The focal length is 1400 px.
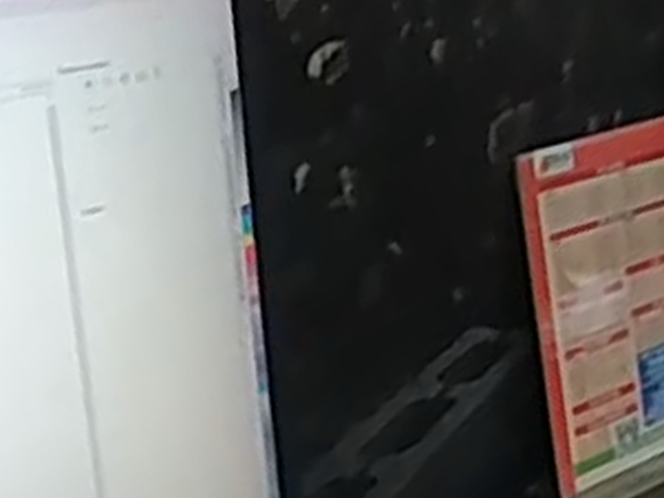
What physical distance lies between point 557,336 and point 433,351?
0.087 metres

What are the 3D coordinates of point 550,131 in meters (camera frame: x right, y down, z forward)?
(0.129, -0.070, 0.825)

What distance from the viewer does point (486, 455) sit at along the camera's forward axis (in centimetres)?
82.9

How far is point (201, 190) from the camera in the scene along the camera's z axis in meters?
0.532

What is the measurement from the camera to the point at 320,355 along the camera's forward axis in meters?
0.754

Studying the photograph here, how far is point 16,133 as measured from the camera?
1.575 ft

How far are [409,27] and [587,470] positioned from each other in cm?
30.0

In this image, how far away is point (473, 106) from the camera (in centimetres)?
77.9

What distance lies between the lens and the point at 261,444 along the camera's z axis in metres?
0.564

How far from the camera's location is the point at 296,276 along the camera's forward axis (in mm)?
729

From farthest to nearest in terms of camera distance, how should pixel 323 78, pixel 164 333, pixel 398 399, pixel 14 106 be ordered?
pixel 398 399 → pixel 323 78 → pixel 164 333 → pixel 14 106

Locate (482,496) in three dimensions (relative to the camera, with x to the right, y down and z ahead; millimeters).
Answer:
(88, 146, 828)

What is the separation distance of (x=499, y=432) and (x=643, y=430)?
4.34 inches

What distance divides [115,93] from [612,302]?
439mm

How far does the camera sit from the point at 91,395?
0.517 meters

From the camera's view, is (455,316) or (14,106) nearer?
(14,106)

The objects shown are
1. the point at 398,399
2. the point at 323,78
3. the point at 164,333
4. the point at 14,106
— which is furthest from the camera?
the point at 398,399

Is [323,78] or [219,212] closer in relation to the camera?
[219,212]

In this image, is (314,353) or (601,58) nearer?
(314,353)

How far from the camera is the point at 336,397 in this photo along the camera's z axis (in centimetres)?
76.4

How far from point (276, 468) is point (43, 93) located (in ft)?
0.600

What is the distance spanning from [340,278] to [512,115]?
143 millimetres

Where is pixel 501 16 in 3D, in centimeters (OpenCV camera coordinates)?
(9.5, -13.0, 77.9)
